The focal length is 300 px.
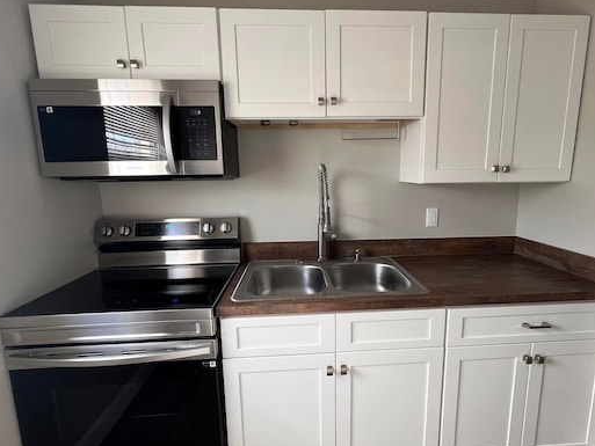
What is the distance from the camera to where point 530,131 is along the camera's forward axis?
1451 mm

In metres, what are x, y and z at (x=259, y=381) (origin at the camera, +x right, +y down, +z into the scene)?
(-0.16, 0.68, 1.31)

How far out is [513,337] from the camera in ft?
4.24

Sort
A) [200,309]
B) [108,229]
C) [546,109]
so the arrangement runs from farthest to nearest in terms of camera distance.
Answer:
[108,229]
[546,109]
[200,309]

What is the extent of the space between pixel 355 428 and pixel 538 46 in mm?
2017

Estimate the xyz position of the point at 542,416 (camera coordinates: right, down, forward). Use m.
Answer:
(1.16, 0.92, 1.36)

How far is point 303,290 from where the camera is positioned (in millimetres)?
1743

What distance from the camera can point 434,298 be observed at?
4.13ft

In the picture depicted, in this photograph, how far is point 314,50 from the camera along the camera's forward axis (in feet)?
4.53

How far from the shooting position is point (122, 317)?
3.90ft

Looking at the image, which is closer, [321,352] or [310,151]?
[321,352]

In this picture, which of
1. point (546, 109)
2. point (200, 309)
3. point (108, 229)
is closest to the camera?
point (200, 309)

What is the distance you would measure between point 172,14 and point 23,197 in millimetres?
1020

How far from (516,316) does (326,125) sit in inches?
53.3

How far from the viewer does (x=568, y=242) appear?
150 cm

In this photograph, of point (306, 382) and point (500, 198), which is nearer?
point (306, 382)

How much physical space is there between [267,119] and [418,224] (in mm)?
1131

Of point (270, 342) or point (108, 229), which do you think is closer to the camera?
point (270, 342)

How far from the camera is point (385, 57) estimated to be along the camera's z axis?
1.39 meters

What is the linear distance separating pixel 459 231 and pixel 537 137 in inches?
26.8

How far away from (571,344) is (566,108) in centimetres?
115

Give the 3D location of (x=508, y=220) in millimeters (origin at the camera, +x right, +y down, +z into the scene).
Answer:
(1386, -16, 1875)

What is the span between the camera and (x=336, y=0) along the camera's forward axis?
1626 millimetres
